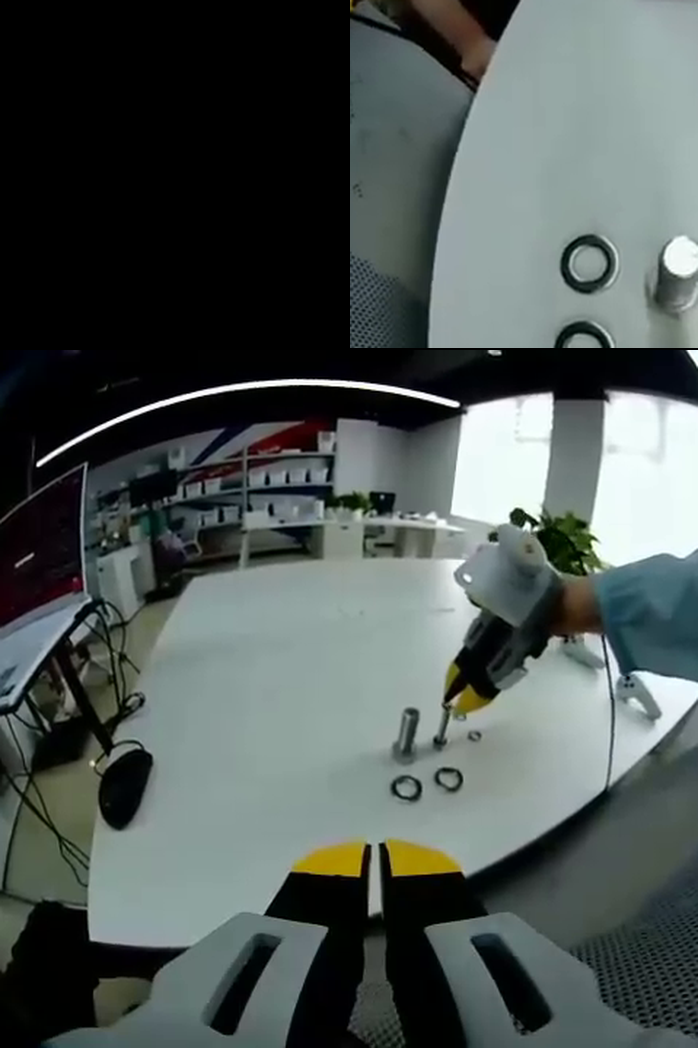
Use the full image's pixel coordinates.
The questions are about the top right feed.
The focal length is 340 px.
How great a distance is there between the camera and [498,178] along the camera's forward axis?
0.253 metres

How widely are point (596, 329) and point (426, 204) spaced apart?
0.567 ft

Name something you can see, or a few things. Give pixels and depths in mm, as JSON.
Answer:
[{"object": "thicker metal cylinder", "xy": [679, 274], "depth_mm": 113}]

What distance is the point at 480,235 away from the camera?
0.766 ft

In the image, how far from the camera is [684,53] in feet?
0.873

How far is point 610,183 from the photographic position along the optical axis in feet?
0.716

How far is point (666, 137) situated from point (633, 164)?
33 mm

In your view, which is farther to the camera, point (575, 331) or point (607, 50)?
point (607, 50)

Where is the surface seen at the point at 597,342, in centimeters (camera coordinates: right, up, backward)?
(3.6, -9.3, -16.9)

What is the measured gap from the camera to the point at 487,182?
0.836 feet

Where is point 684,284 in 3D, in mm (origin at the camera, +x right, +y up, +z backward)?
(63, -45, -120)

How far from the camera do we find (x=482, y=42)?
59.1cm

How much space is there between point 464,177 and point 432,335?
11.7 cm

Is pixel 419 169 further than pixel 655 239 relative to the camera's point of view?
Yes

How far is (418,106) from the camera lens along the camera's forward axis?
0.930 ft

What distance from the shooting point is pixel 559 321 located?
184 millimetres

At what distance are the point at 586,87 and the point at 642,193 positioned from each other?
11.1 cm

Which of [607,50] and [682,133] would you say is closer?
[682,133]
